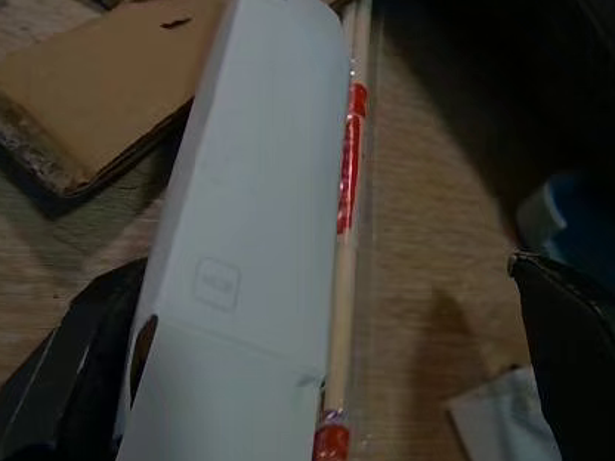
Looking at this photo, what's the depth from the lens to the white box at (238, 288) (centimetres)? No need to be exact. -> Approximately 9 centimetres.
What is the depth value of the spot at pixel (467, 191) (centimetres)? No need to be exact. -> Looks like 15 centimetres.
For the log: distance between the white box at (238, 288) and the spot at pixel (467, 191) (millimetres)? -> Around 80 millimetres, point to point.
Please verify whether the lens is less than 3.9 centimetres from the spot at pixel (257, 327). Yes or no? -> no
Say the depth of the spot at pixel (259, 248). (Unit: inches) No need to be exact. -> Roughly 4 inches from the viewpoint.
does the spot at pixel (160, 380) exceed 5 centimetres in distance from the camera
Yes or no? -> yes
